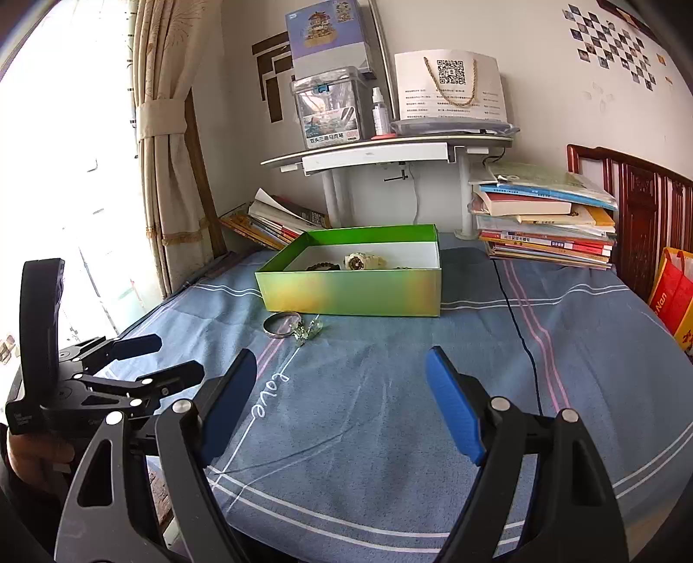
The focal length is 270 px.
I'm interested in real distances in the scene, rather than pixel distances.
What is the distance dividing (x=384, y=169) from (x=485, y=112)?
0.310 meters

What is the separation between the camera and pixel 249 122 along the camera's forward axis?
26.97 inches

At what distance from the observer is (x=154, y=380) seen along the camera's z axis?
131 mm

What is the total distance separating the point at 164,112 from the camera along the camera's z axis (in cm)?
40.4

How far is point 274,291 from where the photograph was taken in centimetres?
40.4

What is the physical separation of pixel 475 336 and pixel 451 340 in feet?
0.108

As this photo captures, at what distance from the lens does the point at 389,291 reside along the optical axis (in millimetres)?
348

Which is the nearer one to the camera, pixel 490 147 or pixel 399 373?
pixel 399 373

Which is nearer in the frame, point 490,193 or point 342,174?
point 490,193

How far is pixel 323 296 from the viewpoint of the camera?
1.253ft

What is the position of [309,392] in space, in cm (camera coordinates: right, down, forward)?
(-3.5, 11.9, 26.7)

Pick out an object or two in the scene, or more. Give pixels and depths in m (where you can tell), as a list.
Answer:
- curtain (169, 143): 0.455 m
- silver bangle (282, 325)
- dark bead bracelet (323, 266)
- cream watch (360, 261): 0.485 m
- green box (351, 290): 0.364 m
- thin black cable (521, 338)

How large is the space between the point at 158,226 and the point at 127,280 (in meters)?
0.189

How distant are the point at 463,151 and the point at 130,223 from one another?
76.3 centimetres

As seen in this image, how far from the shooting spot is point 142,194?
0.454 m

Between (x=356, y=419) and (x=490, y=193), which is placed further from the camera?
(x=490, y=193)

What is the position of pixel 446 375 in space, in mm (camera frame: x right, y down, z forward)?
(39, 35, 91)

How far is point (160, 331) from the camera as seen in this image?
41.8cm
